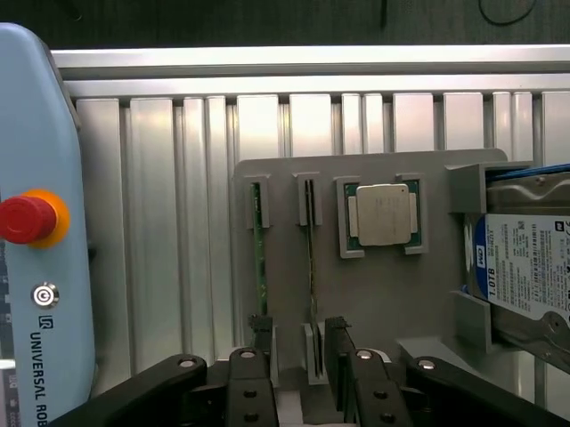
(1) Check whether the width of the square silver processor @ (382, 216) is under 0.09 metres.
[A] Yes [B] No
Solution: A
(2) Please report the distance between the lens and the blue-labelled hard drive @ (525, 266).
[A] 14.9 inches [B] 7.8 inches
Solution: B
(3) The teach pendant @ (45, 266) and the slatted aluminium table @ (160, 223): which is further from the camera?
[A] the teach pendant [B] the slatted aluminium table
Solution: B
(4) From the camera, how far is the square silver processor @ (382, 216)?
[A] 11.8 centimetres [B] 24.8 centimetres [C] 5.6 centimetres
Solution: B
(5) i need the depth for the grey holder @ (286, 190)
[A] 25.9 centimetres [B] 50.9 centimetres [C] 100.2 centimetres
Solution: A
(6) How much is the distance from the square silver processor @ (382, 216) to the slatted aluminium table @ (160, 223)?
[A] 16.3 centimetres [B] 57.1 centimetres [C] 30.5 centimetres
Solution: A
